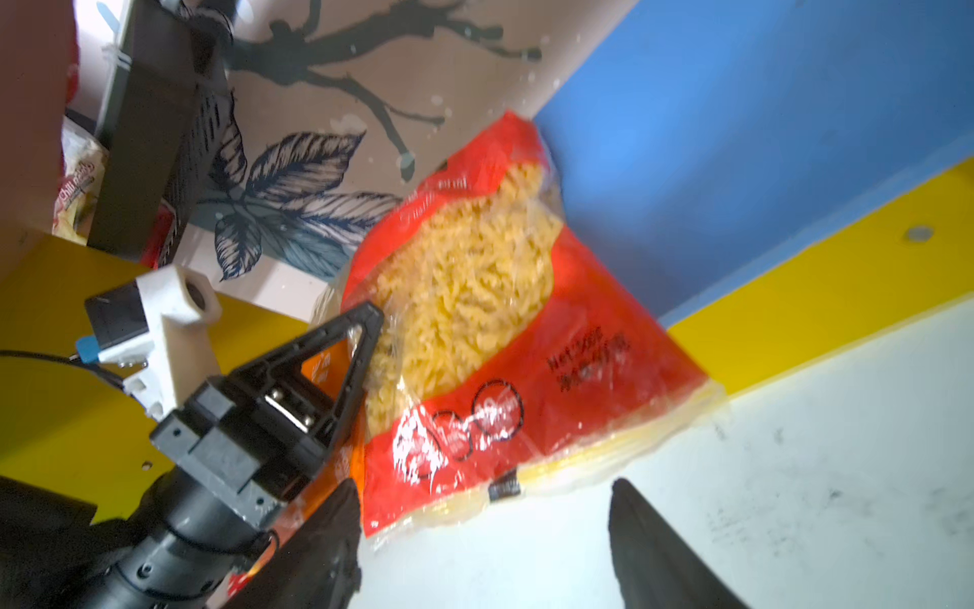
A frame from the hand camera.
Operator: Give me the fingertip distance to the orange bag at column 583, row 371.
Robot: The gap is 2.0 in.
